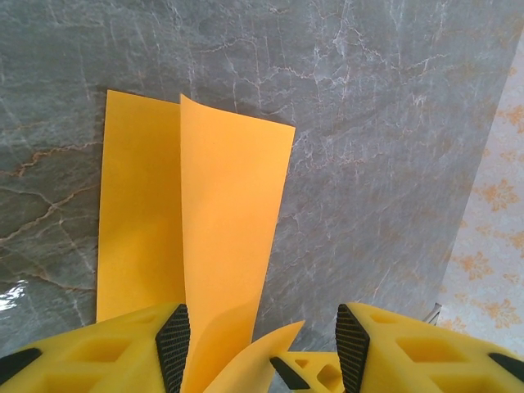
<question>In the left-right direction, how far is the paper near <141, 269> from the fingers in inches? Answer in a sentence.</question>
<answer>Seen from the wrist camera, the paper near <141, 269> is offset from the fingertips by 1.9 inches to the left.</answer>
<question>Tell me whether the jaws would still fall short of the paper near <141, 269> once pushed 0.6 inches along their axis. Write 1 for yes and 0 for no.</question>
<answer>1</answer>
